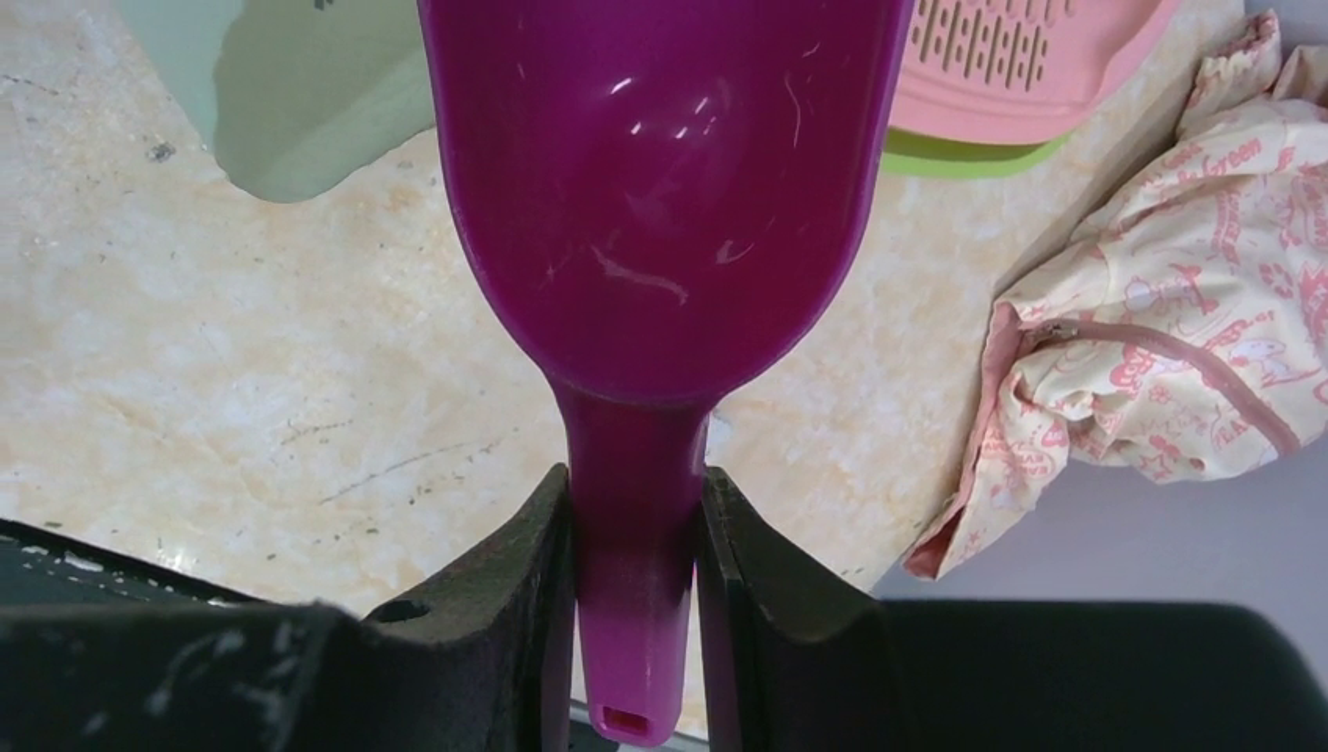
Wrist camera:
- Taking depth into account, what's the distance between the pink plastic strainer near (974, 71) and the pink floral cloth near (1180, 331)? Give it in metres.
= 0.306
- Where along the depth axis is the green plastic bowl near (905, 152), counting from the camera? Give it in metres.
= 0.297
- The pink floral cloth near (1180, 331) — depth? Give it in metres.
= 0.456
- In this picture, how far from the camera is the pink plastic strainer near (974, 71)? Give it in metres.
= 0.270
